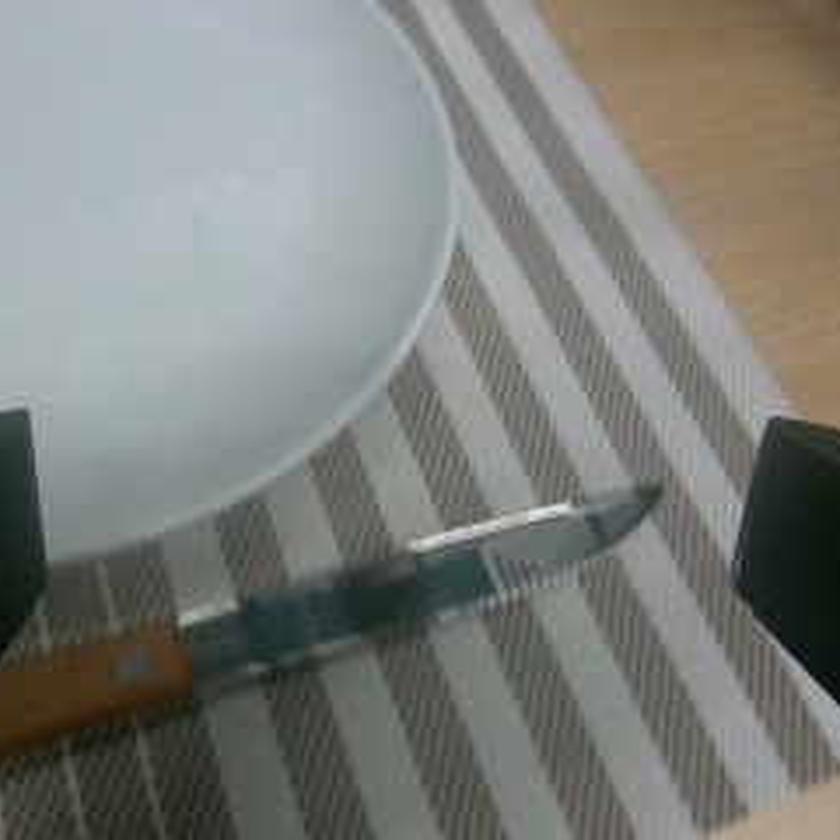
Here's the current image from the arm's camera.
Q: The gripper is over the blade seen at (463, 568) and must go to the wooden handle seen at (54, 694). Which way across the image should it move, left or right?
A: Left.
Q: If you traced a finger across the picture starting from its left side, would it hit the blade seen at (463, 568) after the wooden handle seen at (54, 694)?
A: Yes.
